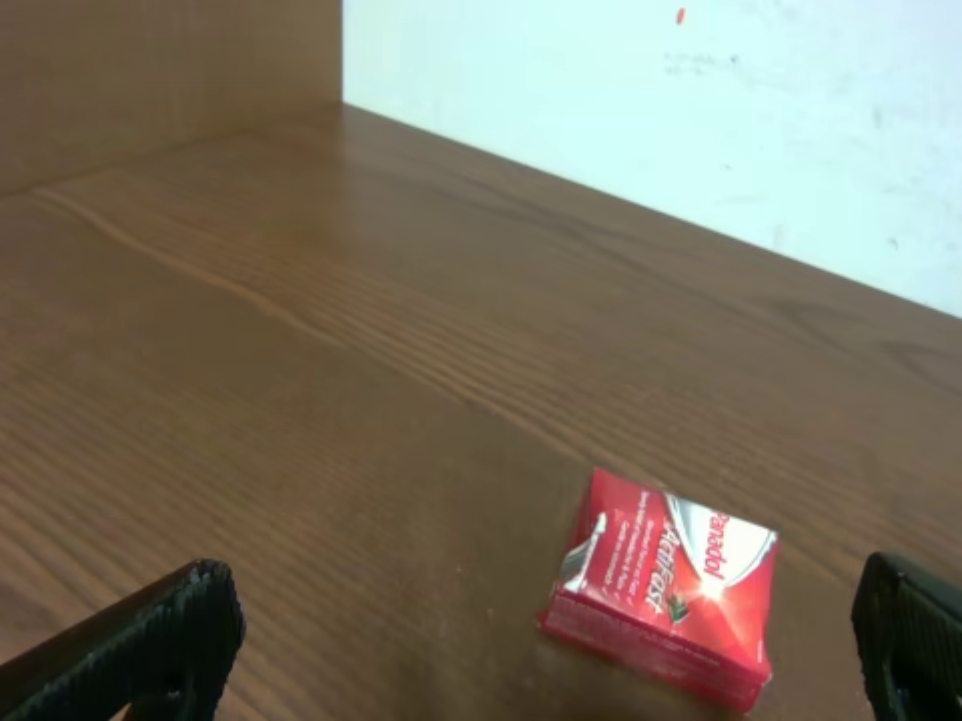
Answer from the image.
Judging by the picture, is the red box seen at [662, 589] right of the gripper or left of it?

right

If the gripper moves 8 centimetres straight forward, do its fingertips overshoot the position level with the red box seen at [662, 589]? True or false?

False.

